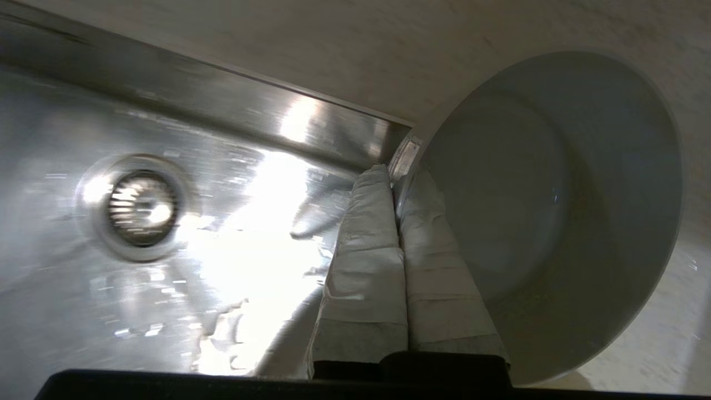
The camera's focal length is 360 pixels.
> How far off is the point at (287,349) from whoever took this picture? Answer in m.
The point at (287,349) sits about 0.398 metres away.
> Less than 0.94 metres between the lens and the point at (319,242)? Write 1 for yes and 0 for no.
1
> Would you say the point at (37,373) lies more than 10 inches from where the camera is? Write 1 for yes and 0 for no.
1
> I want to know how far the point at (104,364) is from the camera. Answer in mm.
Somewhere near 385 millimetres.
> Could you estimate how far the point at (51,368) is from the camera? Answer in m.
It's about 0.381 metres away.
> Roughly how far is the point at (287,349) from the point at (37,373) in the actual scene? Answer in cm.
approx 26.5 centimetres
